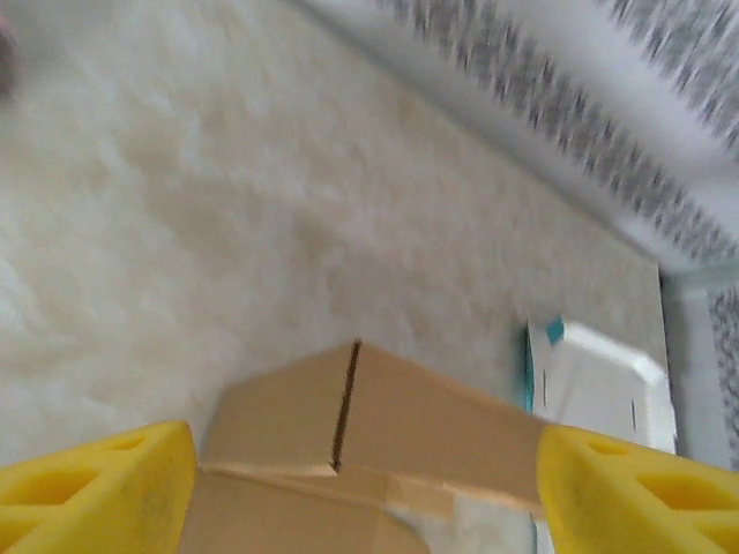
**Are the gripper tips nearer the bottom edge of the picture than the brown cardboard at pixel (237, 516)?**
no

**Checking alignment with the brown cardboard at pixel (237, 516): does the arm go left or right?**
left

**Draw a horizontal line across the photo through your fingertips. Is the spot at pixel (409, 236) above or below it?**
above

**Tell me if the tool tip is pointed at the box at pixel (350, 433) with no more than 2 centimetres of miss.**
no

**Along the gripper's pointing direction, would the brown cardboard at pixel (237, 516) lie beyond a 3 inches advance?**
yes

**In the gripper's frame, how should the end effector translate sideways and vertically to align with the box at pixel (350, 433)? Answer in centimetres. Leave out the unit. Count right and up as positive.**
[-1, -6]

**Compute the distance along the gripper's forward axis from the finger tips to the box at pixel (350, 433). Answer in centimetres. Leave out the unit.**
6

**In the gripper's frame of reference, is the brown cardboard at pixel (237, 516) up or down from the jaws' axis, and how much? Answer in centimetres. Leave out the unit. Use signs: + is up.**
-19

